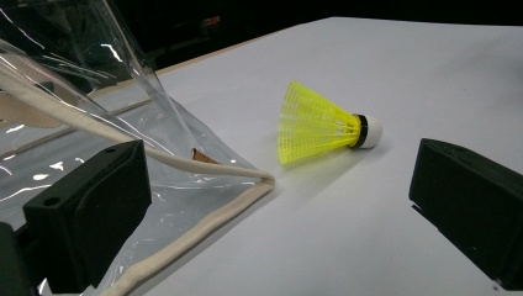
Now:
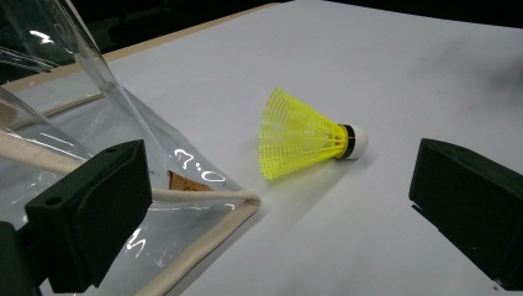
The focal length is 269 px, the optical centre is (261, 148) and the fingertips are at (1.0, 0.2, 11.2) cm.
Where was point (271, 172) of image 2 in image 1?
[286, 155]
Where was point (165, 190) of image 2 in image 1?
[189, 160]
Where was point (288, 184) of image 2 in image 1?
[303, 169]
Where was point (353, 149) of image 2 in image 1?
[366, 137]
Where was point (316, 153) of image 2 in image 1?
[329, 139]
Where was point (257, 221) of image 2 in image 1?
[272, 198]
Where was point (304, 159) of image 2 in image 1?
[316, 144]
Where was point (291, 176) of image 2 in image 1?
[307, 163]
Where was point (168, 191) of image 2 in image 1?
[190, 161]
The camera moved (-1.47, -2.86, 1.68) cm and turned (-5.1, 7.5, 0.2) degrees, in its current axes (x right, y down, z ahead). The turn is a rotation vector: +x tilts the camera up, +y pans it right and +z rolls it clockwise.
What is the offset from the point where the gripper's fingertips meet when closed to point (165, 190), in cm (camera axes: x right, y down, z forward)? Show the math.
Match in image 1: (189, 160)
Lens distortion: small
Corrected for the turn = (189, 160) rotated by (5.1, -7.5, -0.2) degrees = (150, 136)
Disparity in y = 136 − 190 = -54 px
Pixels from centre = 136 − 148 = -12 px
Depth = (focal length × move down − pixels from centre × move ahead) / disparity = (269 × (-2.86) − (-12) × 1.68) / (-54) = (-769.34 − (-20.16)) / (-54) = -749.18 / (-54) = 13.9 cm
Right of the camera = (x − centre x) × depth / focal length = (165 − 261) × 13.9 / 269 = -5.0 cm
Down from the camera = (y − centre y) × depth / focal length = (190 − 148) × 13.9 / 269 = 2.2 cm
From the fingertips = (right, down, depth) − fingertips = (-5.0, 2.2, 13.9) − (1.0, 0.2, 11.2) = (-6.0, 2.0, 2.7) cm
Is that point where the fingertips would close? no
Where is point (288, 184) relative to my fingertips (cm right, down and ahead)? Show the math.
Match in image 1: (303, 169)
Lens distortion: small
Corrected for the turn = (303, 169) rotated by (5.1, -7.5, -0.2) degrees = (267, 145)
Disparity in y = 145 − 184 = -39 px
Pixels from centre = 145 − 148 = -3 px
Depth = (focal length × move down − pixels from centre × move ahead) / disparity = (269 × (-2.86) − (-3) × 1.68) / (-39) = (-769.34 − (-5.04)) / (-39) = -764.3 / (-39) = 19.6 cm
Right of the camera = (x − centre x) × depth / focal length = (288 − 261) × 19.6 / 269 = 2.0 cm
Down from the camera = (y − centre y) × depth / focal length = (184 − 148) × 19.6 / 269 = 2.6 cm
From the fingertips = (right, down, depth) − fingertips = (2.0, 2.6, 19.6) − (1.0, 0.2, 11.2) = (1.0, 2.4, 8.4) cm
Is that point where the fingertips would close? no
